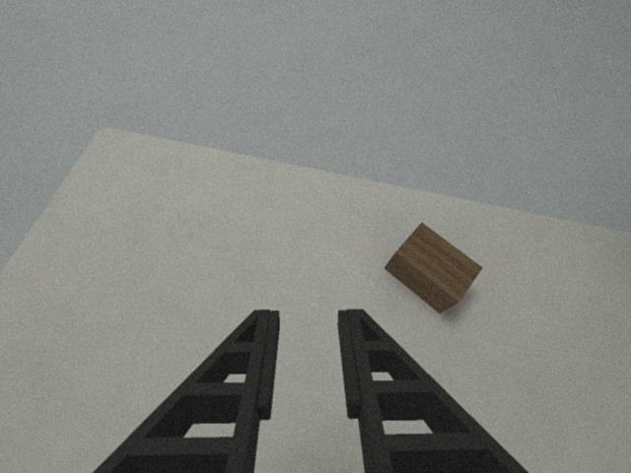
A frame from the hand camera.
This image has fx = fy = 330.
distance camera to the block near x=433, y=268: 0.20 meters
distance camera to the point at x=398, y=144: 0.28 meters
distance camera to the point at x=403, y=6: 0.39 meters
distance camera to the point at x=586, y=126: 0.32 meters
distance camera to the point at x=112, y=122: 0.27 meters
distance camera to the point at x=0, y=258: 0.21 meters
